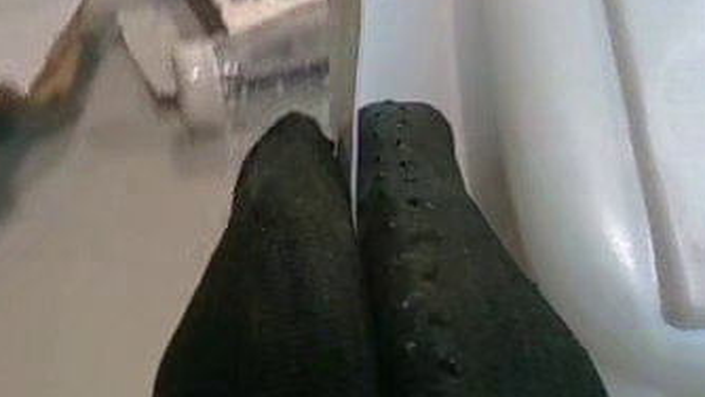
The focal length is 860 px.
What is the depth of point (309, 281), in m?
0.064
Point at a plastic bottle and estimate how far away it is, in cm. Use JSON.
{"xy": [241, 77], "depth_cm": 33.4}
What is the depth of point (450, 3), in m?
0.133
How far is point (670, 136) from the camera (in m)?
0.101
